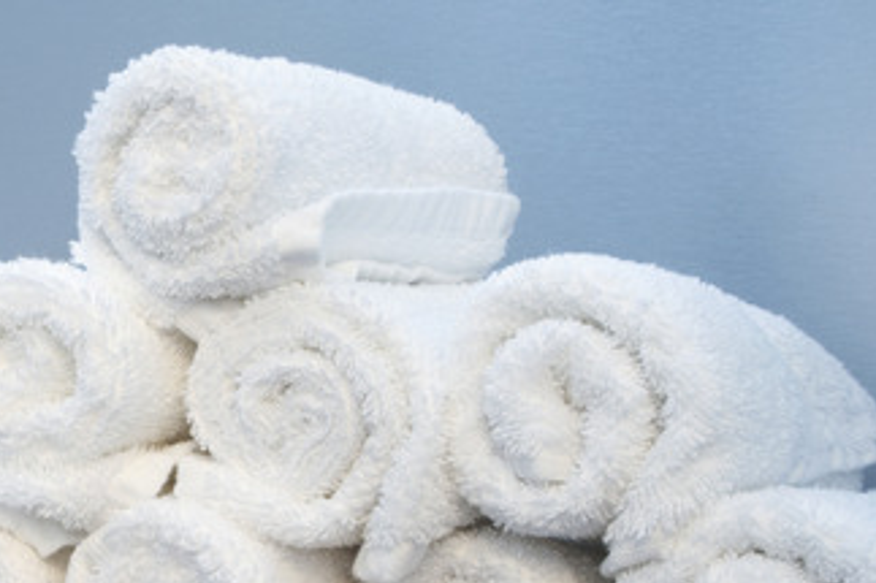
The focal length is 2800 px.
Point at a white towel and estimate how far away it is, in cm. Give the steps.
Location: (616, 413)
Opposite edges: (394, 467), (850, 375)
Size in pixels = sqrt((850 - 394)^2 + (467 - 375)^2) = 465 px
True size ≈ 16.2 cm
Distance = focal length * true size / size in pixels = 2800 * 16.2 / 465 = 97.5 cm
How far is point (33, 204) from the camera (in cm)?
145.4
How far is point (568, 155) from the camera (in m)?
1.204
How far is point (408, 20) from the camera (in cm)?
125.5
